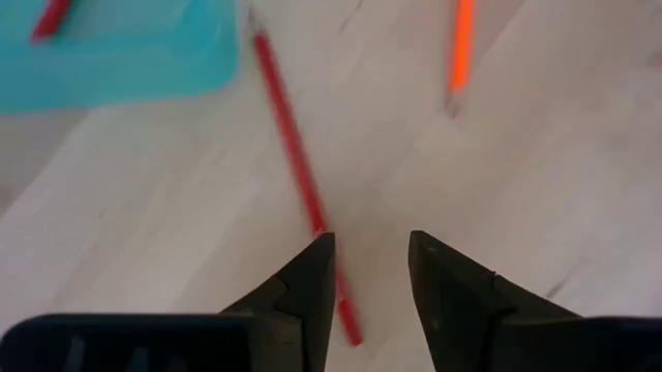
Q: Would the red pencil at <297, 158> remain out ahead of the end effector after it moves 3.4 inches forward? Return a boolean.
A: false
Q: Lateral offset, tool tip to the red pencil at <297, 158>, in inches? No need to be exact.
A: left: 1
